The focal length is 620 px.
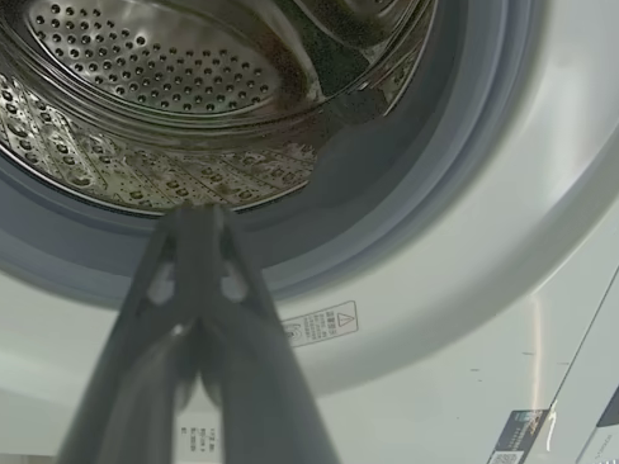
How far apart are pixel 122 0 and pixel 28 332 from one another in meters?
0.39

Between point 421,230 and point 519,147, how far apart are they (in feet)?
0.22

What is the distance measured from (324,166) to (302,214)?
37 millimetres

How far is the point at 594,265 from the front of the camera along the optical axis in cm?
37.2

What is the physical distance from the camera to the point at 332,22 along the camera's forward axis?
648mm

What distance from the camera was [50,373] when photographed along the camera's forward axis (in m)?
0.40

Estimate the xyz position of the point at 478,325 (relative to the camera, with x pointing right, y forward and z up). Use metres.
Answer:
(0.096, 0.389, -0.054)

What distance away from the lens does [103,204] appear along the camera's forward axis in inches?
16.42

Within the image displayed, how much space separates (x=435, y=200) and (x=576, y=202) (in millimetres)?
71

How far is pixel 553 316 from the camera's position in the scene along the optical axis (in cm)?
39.1

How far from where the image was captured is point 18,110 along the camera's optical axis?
0.60 m

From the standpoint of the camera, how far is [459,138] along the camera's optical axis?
0.33 m

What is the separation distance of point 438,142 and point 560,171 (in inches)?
2.66

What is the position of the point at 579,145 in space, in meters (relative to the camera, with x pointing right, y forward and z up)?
(0.134, 0.338, 0.045)

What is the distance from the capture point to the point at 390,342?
0.41 metres

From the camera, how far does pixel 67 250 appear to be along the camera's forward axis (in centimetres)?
36.7

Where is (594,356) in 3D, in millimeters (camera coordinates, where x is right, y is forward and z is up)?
(170, 418, -75)

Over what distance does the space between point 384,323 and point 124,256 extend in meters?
0.17
